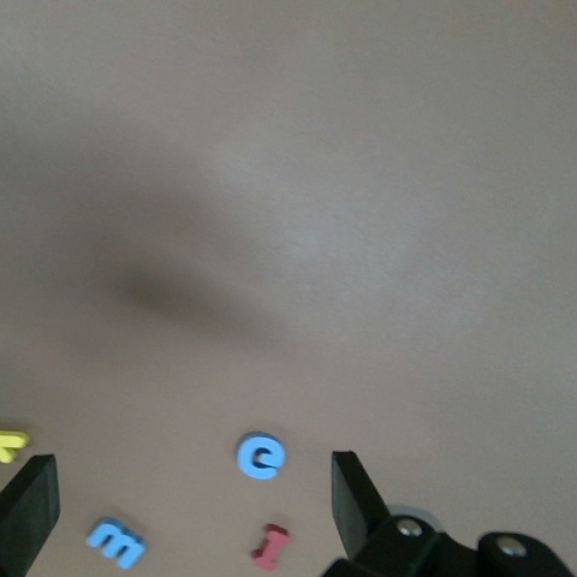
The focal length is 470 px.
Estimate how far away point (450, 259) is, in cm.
30.4
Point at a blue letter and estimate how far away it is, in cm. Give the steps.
Position in the image: (262, 453)
Edges: (250, 476), (271, 435)
Apparent size = √((271 - 250)² + (476 - 435)²) = 46 px
Real size ≈ 3.3 cm
Distance = focal length · real size / apparent size = 470 · 3.3 / 46 = 33.7 cm
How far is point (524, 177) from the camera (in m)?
0.294
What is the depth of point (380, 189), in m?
0.297
